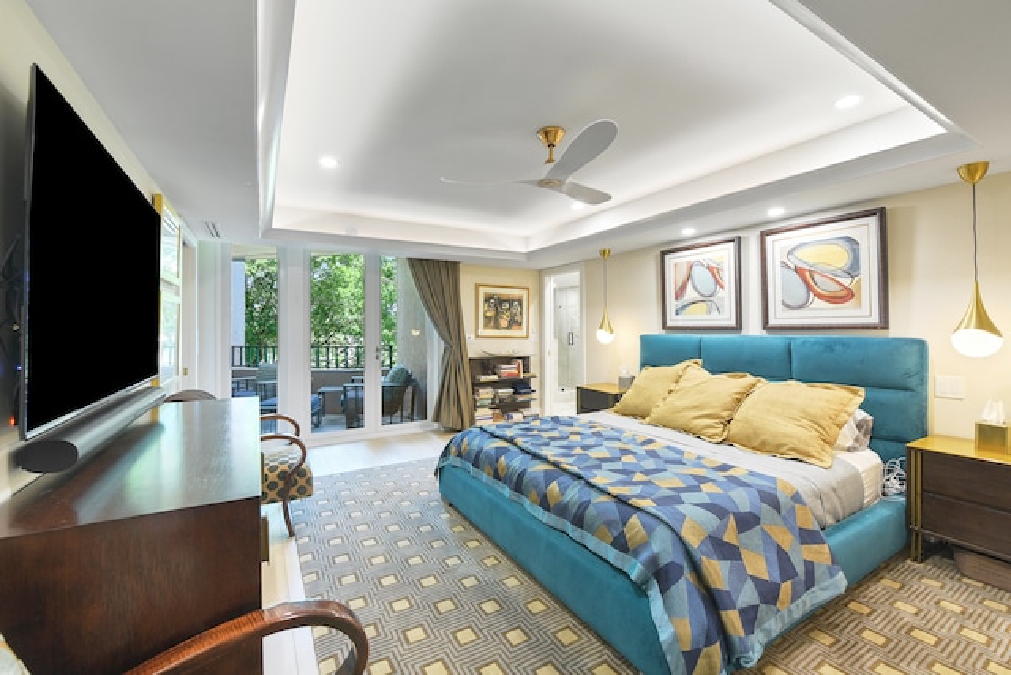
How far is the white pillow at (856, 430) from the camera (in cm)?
279.9
